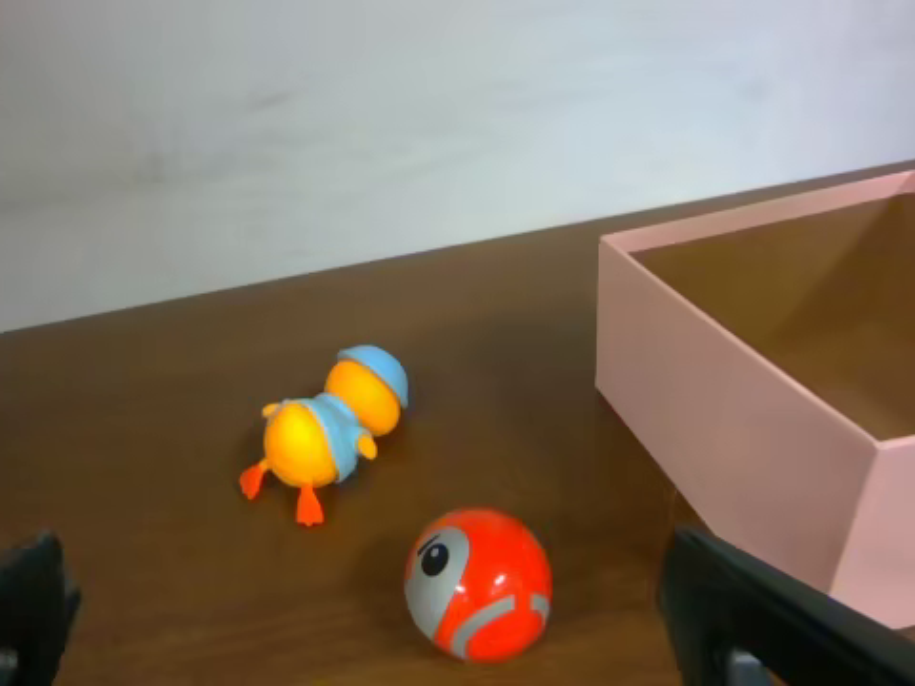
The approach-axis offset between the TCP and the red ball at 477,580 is 9.4 cm.
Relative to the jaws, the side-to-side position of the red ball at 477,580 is 3.9 cm right.
